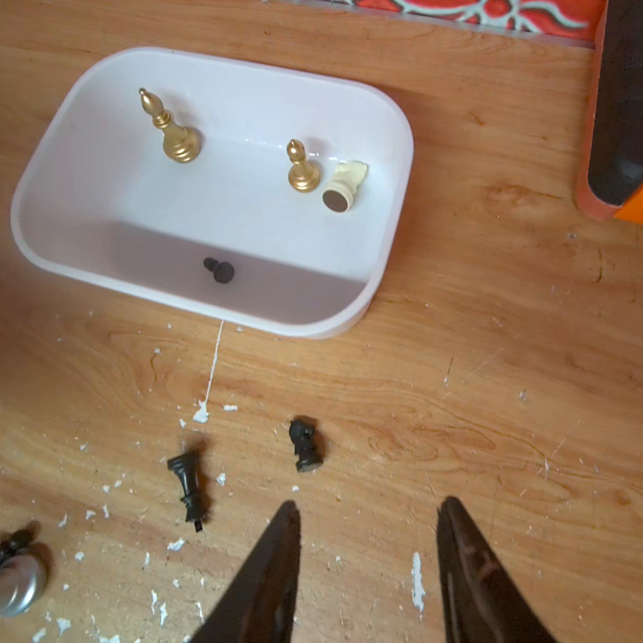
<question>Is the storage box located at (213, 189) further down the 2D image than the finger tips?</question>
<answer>No</answer>
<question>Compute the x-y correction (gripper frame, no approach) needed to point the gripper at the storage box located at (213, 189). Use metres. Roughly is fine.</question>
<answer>Left 0.13 metres, then up 0.04 metres</answer>
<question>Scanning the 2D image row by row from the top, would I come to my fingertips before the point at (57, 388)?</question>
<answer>No</answer>
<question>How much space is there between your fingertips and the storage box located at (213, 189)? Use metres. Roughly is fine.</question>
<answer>Approximately 0.29 metres</answer>
